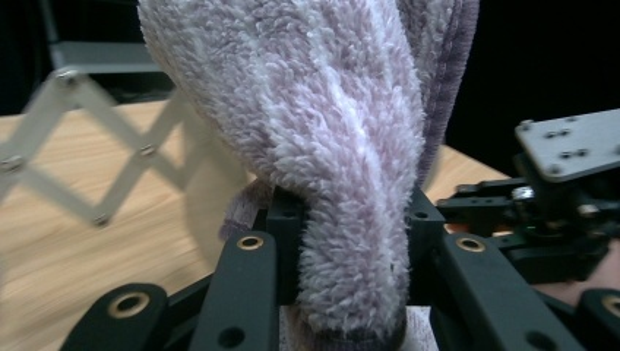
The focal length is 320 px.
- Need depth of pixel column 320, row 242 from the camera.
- Estimated at 76 millimetres.
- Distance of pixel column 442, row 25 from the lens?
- Maybe 87 millimetres.
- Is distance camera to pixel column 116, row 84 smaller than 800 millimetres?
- no
